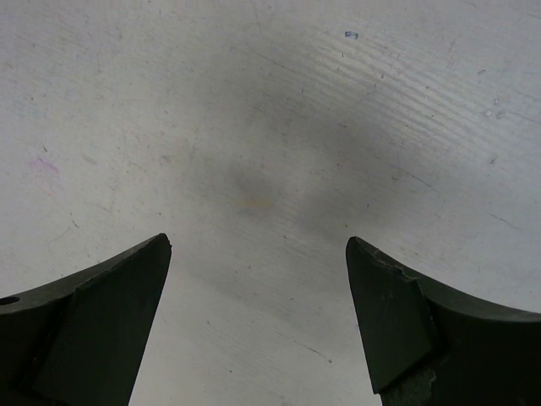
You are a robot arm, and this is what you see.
From the viewpoint of this photo, point 145,138 is 21.2 centimetres away.
The Euclidean distance from point 397,327 to point 145,138 measures 18.4 centimetres.
Seen from the camera, point 397,327 lies at a depth of 9.1 centimetres.
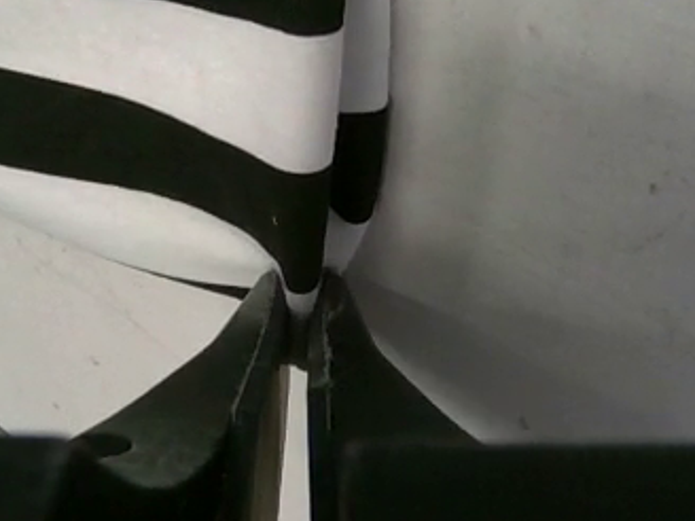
From the viewpoint of this photo, point 397,282 is 14.3 centimetres away.
The Euclidean distance from point 352,433 to point 465,66 measures 5.9 centimetres.
Seen from the camera, point 117,221 lies at a depth of 16.6 centimetres.
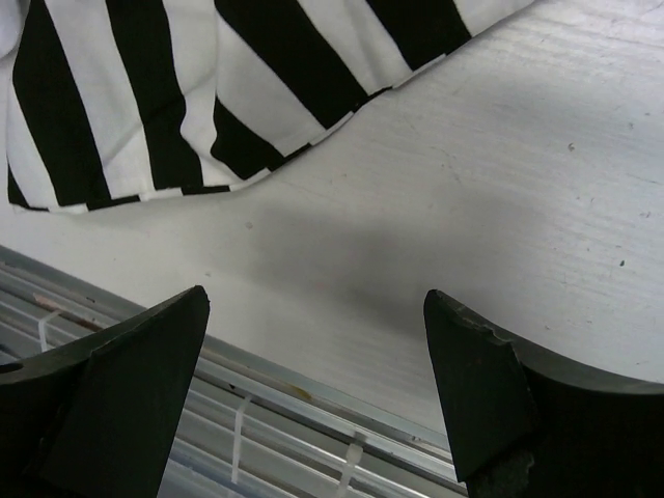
From the viewpoint of this photo, point 238,425 is 23.7 centimetres away.
The Euclidean distance from point 366,62 to point 238,425 measures 20.5 centimetres.
Seen from the camera, point 366,62 lies at a depth of 13.1 centimetres.
